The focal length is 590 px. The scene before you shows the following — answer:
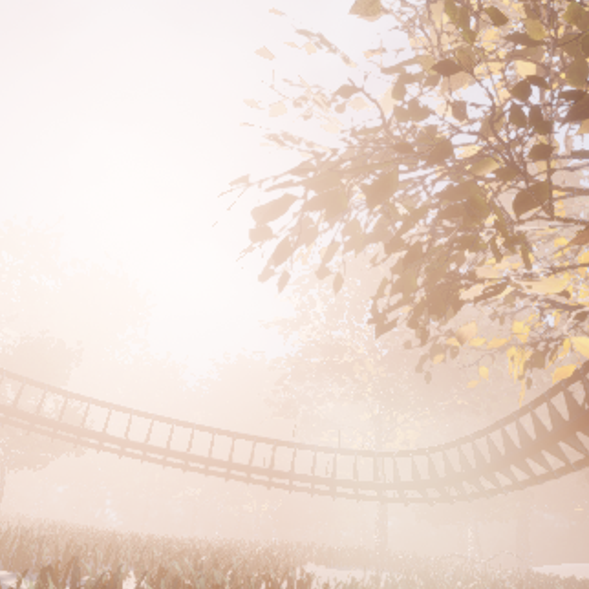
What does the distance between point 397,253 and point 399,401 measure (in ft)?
107

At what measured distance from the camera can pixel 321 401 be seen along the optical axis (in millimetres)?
42956

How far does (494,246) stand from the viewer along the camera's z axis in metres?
7.87

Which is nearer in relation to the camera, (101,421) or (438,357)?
(438,357)

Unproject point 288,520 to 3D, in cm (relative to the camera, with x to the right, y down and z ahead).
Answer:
(-71, 2617, 6395)

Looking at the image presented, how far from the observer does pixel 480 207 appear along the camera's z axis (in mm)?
8153

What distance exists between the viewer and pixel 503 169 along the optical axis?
794 cm

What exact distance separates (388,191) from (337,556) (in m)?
33.3

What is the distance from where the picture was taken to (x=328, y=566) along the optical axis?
34.5m

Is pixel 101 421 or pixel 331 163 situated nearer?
pixel 331 163

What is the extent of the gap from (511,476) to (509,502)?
1368 inches

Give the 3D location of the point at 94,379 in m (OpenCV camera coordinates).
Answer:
(-21.86, 9.72, 63.06)

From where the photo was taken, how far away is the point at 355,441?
49080mm

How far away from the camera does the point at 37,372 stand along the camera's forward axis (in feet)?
111

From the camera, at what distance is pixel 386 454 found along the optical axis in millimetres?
23619

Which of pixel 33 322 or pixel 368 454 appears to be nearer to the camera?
pixel 368 454

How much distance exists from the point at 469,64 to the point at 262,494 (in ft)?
243

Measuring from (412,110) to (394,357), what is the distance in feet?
101

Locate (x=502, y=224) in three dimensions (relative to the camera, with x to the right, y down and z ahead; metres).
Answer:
(2.96, -0.92, 8.59)

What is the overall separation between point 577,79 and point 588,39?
1.89m

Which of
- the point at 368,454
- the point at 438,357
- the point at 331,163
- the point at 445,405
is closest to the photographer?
the point at 331,163

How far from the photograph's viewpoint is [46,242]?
71.4 meters

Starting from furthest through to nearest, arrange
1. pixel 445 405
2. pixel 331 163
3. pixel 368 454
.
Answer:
pixel 445 405 → pixel 368 454 → pixel 331 163
